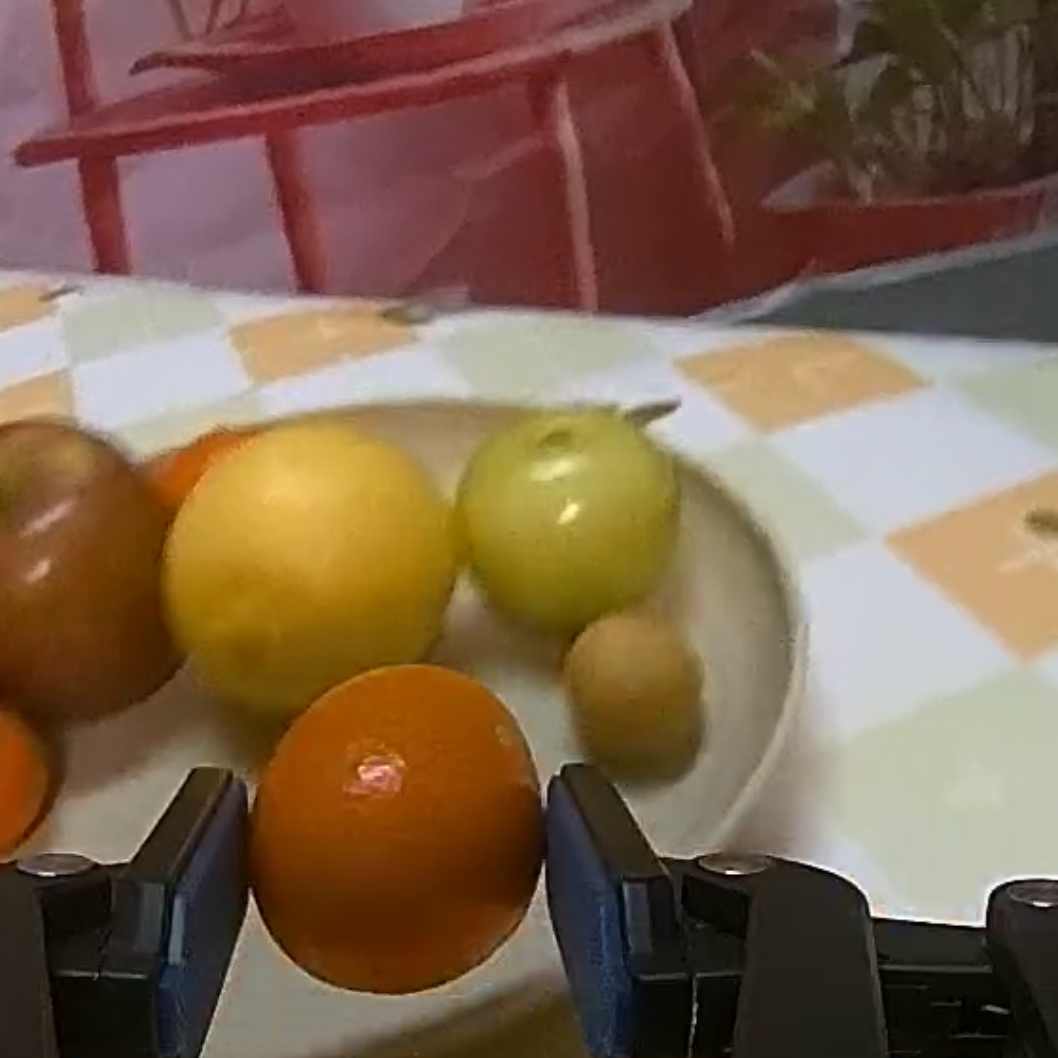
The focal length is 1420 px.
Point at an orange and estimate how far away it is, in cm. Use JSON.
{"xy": [398, 826], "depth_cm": 13.7}
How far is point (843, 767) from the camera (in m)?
0.25
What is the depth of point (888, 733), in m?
0.26
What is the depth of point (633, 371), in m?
0.40
